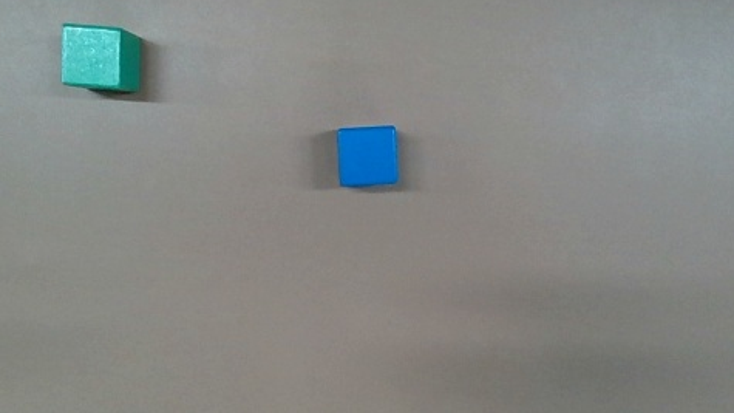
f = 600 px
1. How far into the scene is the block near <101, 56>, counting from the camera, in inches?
19.3 in from the camera.
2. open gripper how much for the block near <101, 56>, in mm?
Looks like 61 mm.
